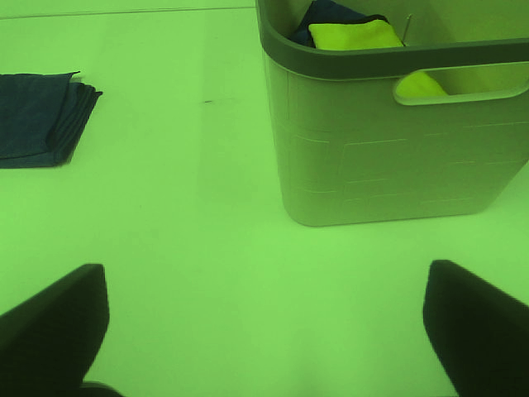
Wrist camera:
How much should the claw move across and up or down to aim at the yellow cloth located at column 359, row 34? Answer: 12.2 centimetres to the right, then 6.2 centimetres up
